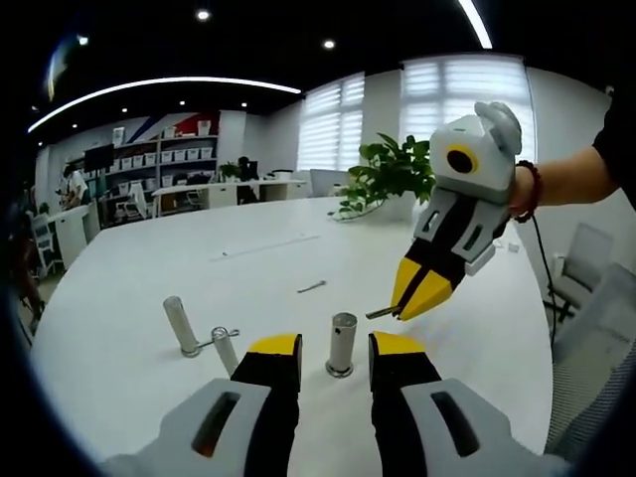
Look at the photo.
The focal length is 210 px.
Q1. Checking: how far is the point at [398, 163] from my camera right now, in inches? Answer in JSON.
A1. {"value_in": 28.8}

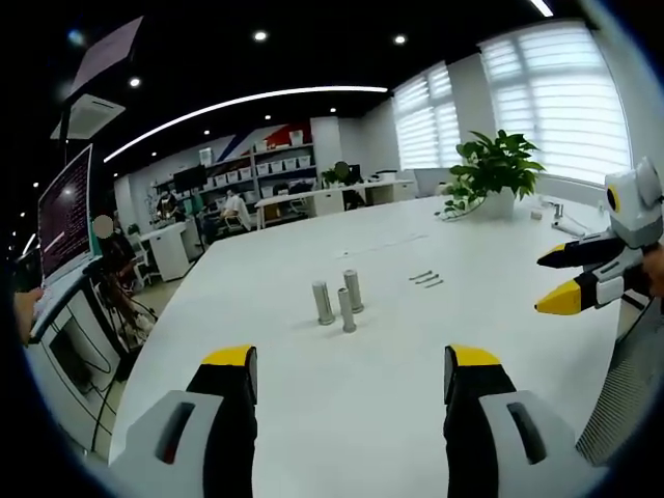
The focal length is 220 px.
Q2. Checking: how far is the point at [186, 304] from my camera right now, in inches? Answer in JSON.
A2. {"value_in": 15.5}

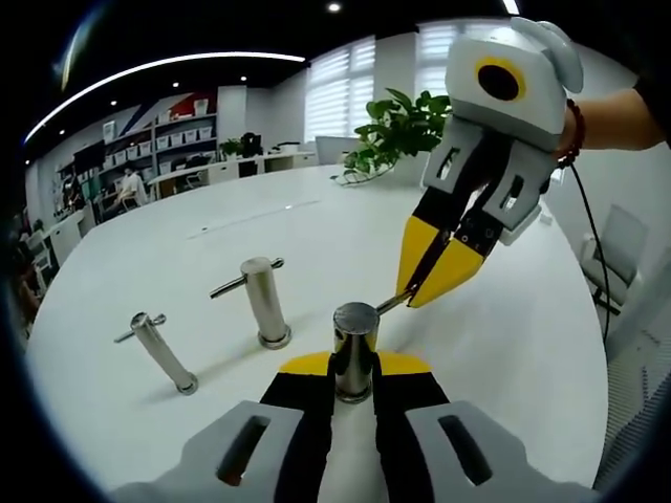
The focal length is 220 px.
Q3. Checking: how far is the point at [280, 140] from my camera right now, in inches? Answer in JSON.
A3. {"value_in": 178.8}

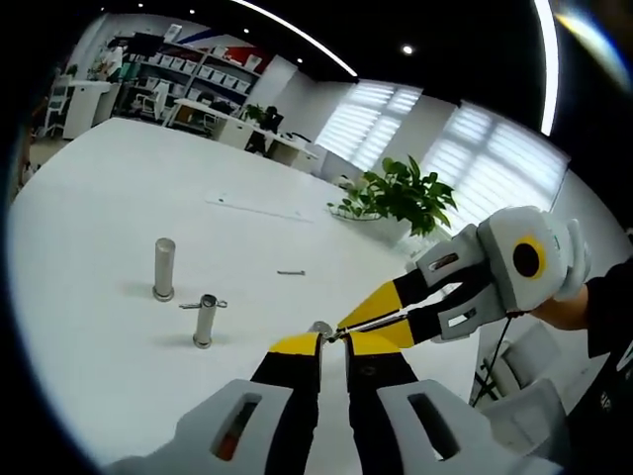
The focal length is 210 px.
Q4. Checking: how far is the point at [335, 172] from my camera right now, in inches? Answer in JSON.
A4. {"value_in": 66.7}

